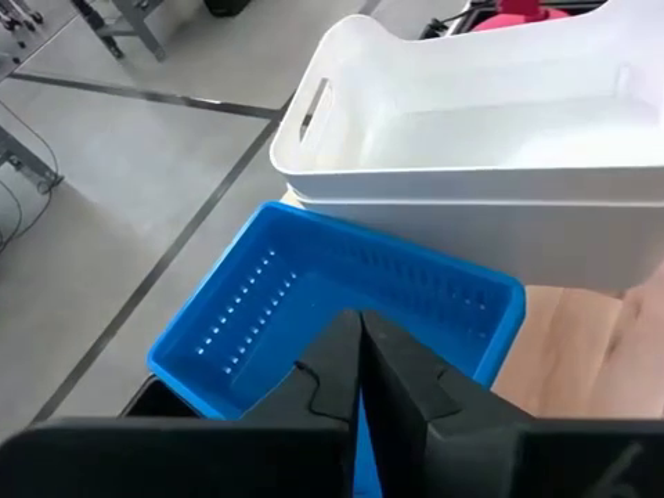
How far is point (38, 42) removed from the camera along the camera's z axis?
427.6 cm

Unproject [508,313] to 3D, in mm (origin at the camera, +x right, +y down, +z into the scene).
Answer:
(73, 27, 186)

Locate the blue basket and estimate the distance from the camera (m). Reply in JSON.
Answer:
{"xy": [305, 293], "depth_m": 0.290}

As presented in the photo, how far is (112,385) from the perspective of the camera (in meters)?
1.640

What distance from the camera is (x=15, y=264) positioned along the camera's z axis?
2.354m

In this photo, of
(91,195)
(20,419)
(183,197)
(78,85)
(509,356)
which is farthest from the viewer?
(78,85)

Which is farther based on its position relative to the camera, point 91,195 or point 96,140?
point 96,140

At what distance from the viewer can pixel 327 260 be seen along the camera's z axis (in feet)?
0.900

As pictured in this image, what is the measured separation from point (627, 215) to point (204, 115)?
2.527 meters

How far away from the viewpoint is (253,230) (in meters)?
0.273

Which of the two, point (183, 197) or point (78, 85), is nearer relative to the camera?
point (183, 197)

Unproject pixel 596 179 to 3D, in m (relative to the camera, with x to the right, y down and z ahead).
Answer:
(0.108, -0.028, 0.183)

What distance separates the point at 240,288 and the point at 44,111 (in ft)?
12.835

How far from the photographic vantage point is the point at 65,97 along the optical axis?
3361mm

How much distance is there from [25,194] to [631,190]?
3258mm

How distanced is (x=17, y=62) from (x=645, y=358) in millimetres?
5309

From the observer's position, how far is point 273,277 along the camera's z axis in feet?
0.945

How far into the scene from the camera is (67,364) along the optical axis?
1789 millimetres
